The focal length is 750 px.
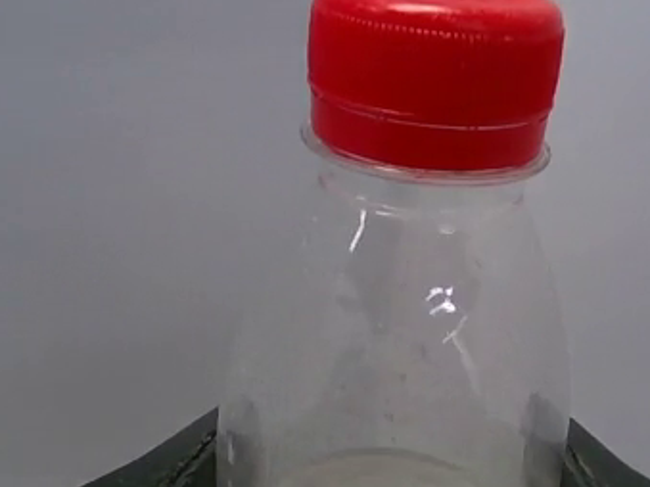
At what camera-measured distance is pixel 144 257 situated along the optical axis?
1.166 ft

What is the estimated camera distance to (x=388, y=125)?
0.082m

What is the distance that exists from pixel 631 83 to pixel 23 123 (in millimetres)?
236

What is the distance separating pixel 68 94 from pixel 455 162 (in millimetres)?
258

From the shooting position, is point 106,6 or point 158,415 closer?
point 106,6

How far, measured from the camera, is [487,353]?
9.5 cm

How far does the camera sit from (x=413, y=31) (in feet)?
0.258

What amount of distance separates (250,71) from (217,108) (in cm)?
2.1

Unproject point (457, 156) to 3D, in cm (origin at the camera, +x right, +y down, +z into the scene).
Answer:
(1.4, -0.9, 8.2)

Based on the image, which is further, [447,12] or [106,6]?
[106,6]

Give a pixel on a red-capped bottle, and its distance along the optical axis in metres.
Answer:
[422,340], 0.091 metres

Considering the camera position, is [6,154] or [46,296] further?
[46,296]

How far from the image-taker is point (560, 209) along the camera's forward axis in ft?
1.094

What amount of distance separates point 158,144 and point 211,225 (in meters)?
0.046

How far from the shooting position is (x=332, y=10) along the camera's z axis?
8.4cm

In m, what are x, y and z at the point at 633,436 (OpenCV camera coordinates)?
(0.138, 0.086, 0.316)

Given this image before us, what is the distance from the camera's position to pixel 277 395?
0.100m

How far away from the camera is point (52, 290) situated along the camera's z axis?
341mm
